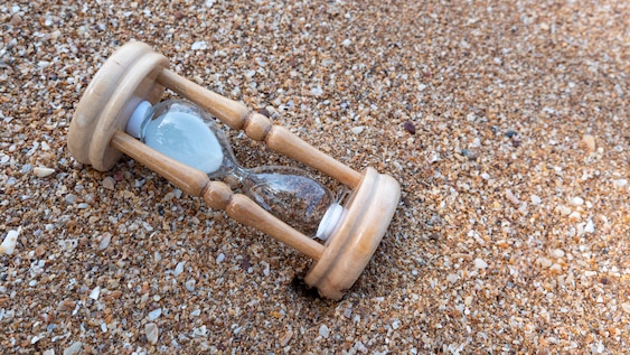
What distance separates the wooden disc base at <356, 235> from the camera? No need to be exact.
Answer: Estimated at 24 cm.
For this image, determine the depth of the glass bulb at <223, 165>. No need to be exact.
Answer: The depth is 26 cm.
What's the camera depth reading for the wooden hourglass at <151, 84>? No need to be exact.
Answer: Its depth is about 25 cm.
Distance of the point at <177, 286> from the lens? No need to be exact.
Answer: Roughly 25 cm.
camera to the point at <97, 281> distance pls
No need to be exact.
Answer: Looks like 25 cm.
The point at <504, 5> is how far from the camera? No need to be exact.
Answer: Roughly 33 cm from the viewpoint.
